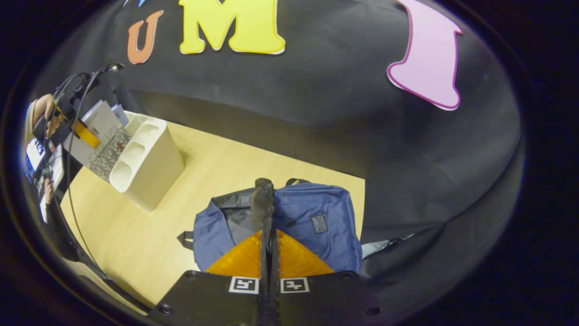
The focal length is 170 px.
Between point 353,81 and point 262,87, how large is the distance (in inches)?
8.85

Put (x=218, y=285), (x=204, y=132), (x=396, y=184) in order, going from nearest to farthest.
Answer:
(x=218, y=285), (x=396, y=184), (x=204, y=132)

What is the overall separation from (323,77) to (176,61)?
1.626ft

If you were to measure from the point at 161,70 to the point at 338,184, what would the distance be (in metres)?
0.78

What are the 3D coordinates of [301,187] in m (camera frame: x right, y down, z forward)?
(0.029, 0.065, 0.412)

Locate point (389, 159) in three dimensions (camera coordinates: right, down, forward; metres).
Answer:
(0.276, -0.015, 0.419)

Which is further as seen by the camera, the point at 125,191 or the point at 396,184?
the point at 396,184

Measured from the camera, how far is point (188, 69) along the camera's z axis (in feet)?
1.39

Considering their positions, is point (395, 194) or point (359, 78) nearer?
point (359, 78)

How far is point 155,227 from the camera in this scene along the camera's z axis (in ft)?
1.15

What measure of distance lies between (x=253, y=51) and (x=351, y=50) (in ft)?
0.75

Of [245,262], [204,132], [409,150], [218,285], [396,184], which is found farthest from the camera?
[204,132]

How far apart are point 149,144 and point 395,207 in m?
0.79

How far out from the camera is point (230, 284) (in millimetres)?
58

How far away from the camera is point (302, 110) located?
418 mm

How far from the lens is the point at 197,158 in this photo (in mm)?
536

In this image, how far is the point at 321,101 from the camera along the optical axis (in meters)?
0.38

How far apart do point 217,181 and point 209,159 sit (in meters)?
0.11

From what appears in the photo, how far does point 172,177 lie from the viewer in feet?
1.45

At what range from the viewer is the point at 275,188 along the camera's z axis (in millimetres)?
495

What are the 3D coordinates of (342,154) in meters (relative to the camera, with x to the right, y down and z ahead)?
(0.152, -0.028, 0.475)

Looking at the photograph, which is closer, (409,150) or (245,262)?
(245,262)

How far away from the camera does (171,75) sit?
44.8cm
